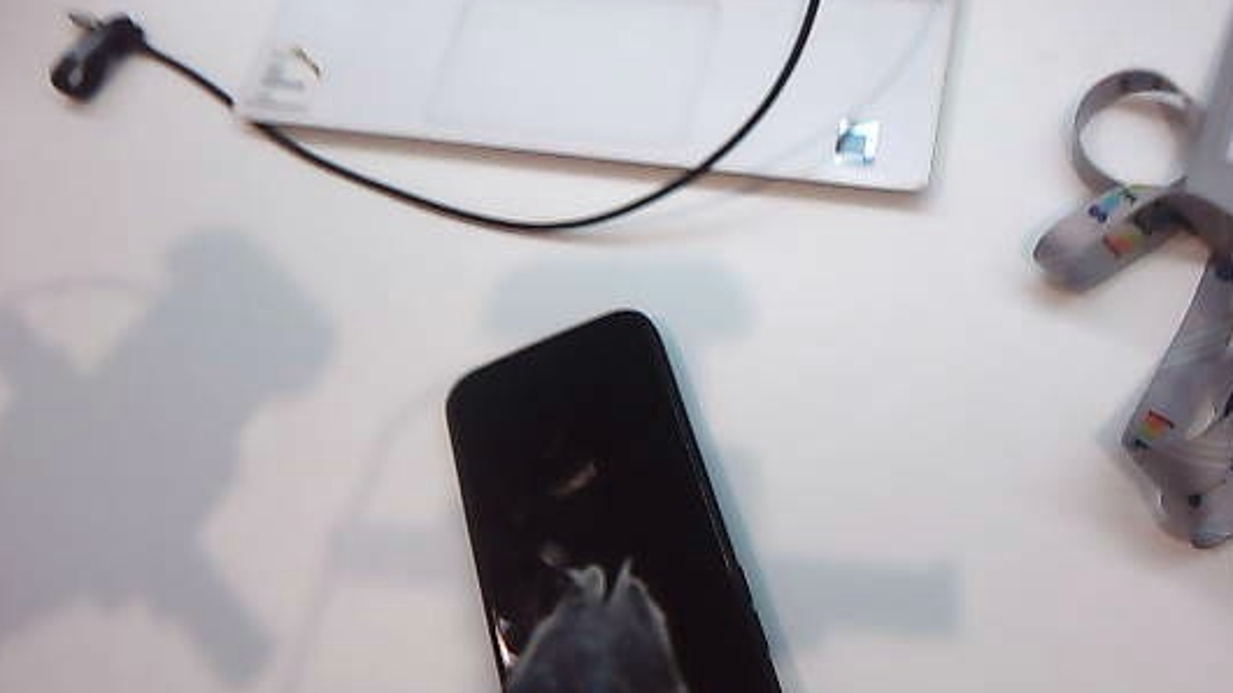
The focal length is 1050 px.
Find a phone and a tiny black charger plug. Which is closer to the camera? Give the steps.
Phone: at (575, 447), depth ≈ 35.7 cm
Tiny black charger plug: at (77, 70), depth ≈ 48.3 cm
Depths: 35.7 < 48.3
Answer: phone
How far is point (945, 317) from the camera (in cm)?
35.9
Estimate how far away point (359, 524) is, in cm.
37.3
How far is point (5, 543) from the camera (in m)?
0.401
